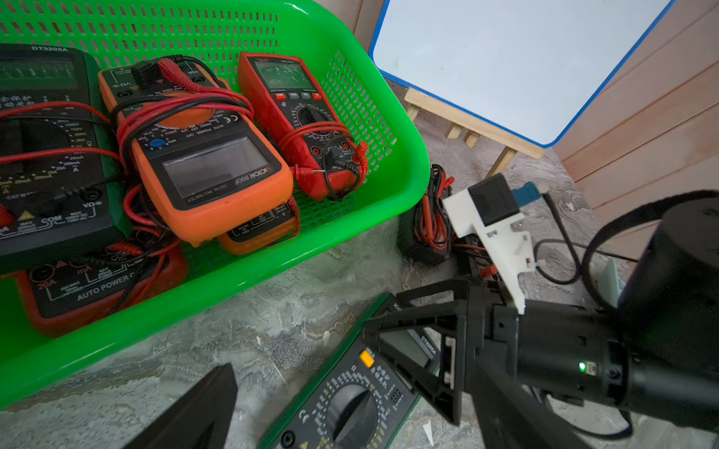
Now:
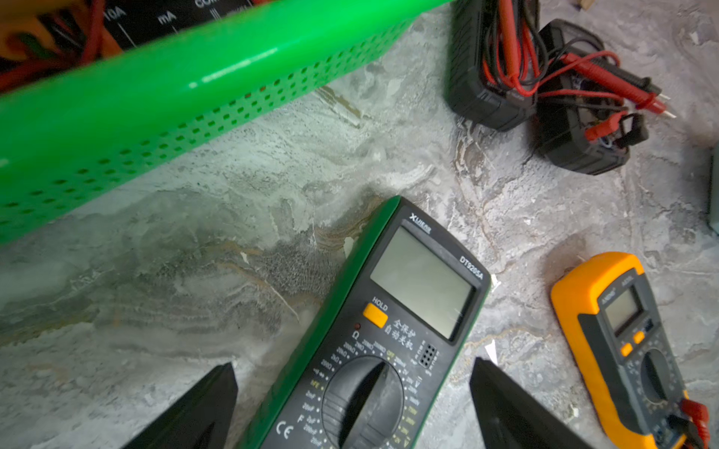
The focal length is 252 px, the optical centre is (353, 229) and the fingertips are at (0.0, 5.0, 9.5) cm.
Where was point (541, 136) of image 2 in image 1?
[459, 270]
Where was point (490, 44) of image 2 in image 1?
[417, 219]
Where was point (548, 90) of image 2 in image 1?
[459, 243]
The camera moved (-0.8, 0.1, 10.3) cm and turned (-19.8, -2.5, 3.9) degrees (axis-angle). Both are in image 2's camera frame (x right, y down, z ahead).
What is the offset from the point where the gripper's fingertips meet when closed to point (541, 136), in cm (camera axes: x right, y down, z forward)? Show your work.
Same point in image 1: (459, 270)
Lens distortion: small
Without the rotation = (459, 270) rotated by (19.8, 2.5, -3.9) degrees = (473, 174)
Parallax in x = 473 - 541 = -68 px
Pixels from centre = 473 - 353 = 120 px
Depth = (focal length * move right - pixels from centre * move ahead) / parallax = (252 * (-0.8) - 120 * 10.3) / (-68) = (-201.6 - 1236) / (-68) = -1437.6 / (-68) = 21.1 cm
Right of the camera ~ 15.7 cm
Down from the camera ~ -7.3 cm
Offset = (right, down, depth) - fingertips = (15.7, -7.3, 21.1) - (0.0, 5.0, 9.5) = (15.7, -12.3, 11.6) cm
Would the fingertips close on that exact spot? no
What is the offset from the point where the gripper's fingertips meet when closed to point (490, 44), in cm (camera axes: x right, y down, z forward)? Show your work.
Same point in image 1: (417, 219)
Lens distortion: small, but non-square pixels can throw off triangulation
Estimated depth ~ 17.2 cm
Right of the camera ~ 9.3 cm
Down from the camera ~ -11.9 cm
Offset = (right, down, depth) - fingertips = (9.3, -11.9, 17.2) - (0.0, 5.0, 9.5) = (9.3, -16.9, 7.7) cm
Would the fingertips close on that exact spot? no
